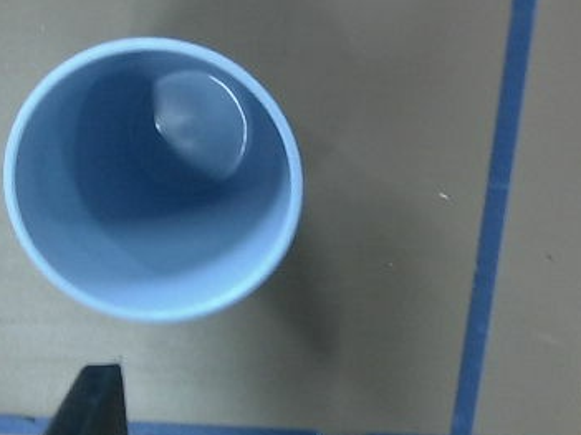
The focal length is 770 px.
- sideways offset the cup at pixel (151,161) vs gripper
I need it in cm. Roughly is fine. Return JSON. Count right as positive.
- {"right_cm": -7}
- How far ahead of your fingertips is the cup at pixel (151,161), counting only the way the gripper faces in cm? Roughly is fine. Return JSON.
- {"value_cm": 15}
- wrist view, fingers at the cup at pixel (151,161), up or down? Return JSON.
- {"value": "up"}
